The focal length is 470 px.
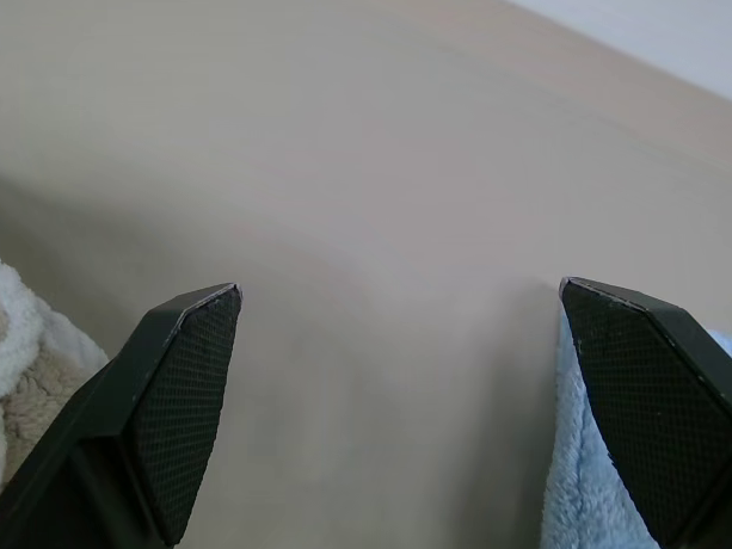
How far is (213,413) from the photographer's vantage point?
0.086m

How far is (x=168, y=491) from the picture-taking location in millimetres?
67

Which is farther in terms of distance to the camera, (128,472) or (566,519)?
(566,519)

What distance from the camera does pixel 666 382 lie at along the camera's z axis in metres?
0.070

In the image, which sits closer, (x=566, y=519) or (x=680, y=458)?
(x=680, y=458)

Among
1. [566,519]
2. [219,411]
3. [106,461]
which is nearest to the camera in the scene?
[106,461]

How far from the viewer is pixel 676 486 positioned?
67 millimetres

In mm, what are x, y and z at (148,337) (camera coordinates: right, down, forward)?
(-33, 9, 70)

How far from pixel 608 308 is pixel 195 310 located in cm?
7.3

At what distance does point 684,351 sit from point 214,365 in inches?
3.02

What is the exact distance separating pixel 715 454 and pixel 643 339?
0.019 meters

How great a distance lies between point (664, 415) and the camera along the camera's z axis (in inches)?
2.76

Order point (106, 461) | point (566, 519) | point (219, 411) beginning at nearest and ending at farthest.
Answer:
point (106, 461) < point (219, 411) < point (566, 519)

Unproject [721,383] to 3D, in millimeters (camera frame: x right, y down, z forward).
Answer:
(47, 14, 63)

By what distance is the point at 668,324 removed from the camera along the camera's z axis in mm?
74

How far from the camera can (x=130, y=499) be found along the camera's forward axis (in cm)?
6.1

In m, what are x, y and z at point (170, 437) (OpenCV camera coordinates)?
(-0.028, 0.024, 0.067)

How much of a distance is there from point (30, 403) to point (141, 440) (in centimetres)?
6.7

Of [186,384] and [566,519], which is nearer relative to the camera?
[186,384]

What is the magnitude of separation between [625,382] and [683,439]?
0.048 ft

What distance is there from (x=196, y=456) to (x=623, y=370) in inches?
2.88

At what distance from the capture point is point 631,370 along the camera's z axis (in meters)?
0.078

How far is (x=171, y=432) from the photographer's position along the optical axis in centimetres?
6.8
